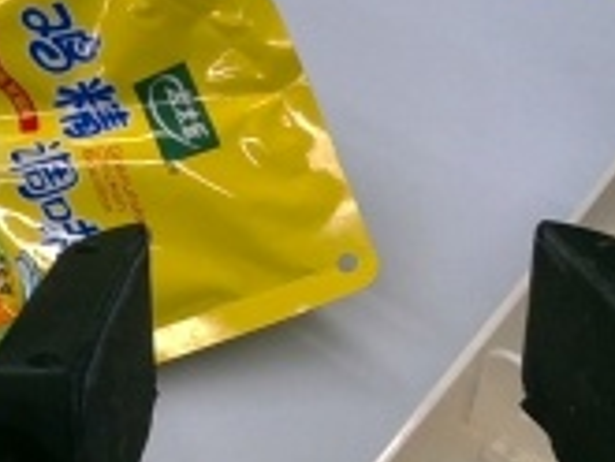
<question>Which one is farther, camera-wise: the point at (441, 124) or the point at (27, 385)?</question>
<answer>the point at (441, 124)</answer>
<question>Distance from camera: which is greater, the point at (162, 68) or the point at (590, 448)?</question>
<answer>the point at (162, 68)</answer>
<question>Measured from the camera, is the point at (549, 348) farther than the point at (527, 203)?</question>
<answer>Nope.</answer>
<question>Please estimate how far the point at (27, 385) lies from the point at (519, 460). Measure in centimeters.</question>
<answer>20.3 cm</answer>
<question>What's the camera depth reading for the point at (519, 460)? Measure in centimeters.</question>
<answer>The camera is 24.3 cm from the point at (519, 460).</answer>
<question>Judging from the image, how far is the point at (527, 203) from the point at (441, 124)? Measure in centimeters.</question>
<answer>They're about 5.4 cm apart.</answer>
